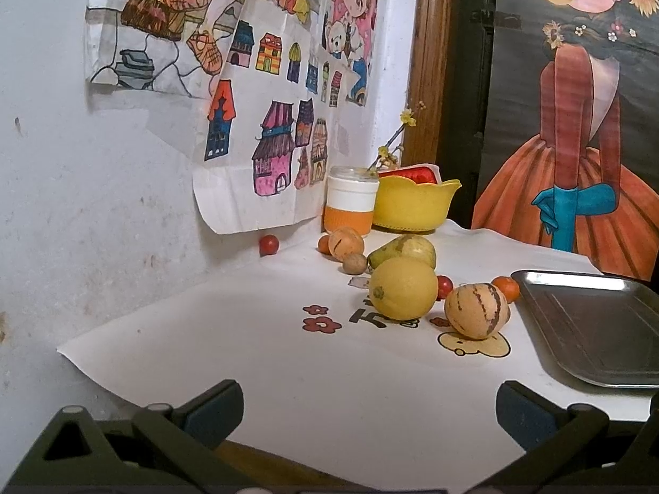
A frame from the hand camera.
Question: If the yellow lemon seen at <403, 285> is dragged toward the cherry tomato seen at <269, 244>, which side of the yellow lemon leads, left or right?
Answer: left

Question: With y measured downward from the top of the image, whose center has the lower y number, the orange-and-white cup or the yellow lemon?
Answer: the orange-and-white cup

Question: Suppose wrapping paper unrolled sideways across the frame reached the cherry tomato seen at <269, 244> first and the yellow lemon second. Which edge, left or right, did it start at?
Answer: left

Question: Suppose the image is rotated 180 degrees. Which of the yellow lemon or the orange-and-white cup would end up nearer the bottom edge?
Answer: the orange-and-white cup

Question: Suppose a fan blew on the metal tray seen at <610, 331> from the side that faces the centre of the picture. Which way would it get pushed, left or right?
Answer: right

